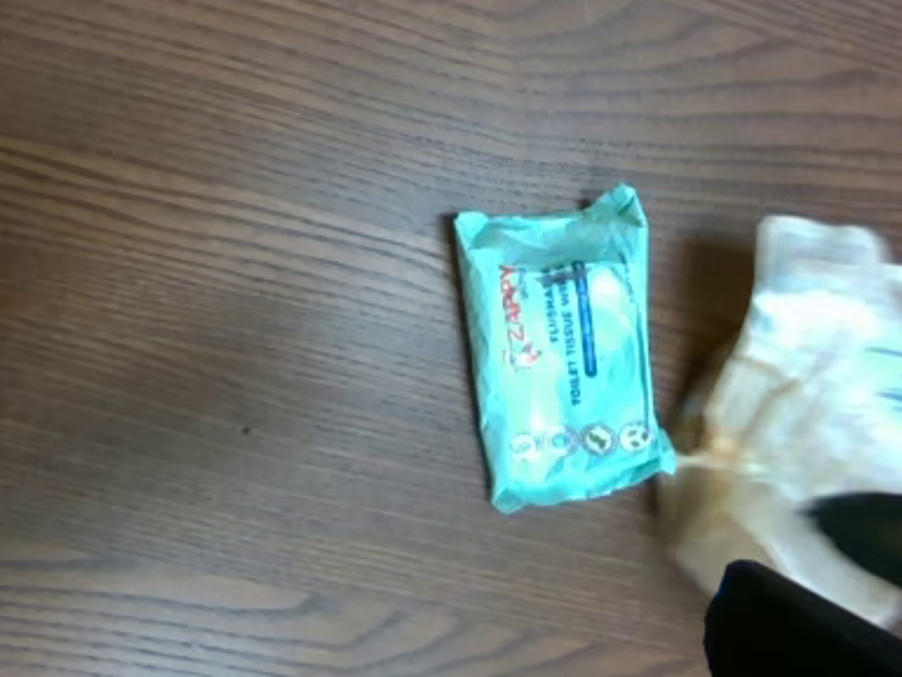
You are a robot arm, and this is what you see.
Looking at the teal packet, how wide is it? Approximately 70 millimetres
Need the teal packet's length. Approximately 120 millimetres
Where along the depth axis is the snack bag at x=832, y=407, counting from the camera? Approximately 316 millimetres
